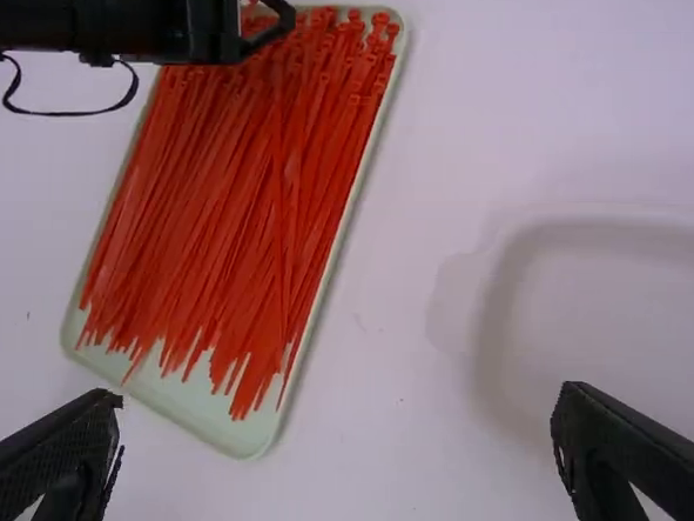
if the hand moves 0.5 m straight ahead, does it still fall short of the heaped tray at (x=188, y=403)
nope
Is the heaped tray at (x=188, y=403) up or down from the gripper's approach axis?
down
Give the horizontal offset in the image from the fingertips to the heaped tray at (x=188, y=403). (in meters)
0.123 m left
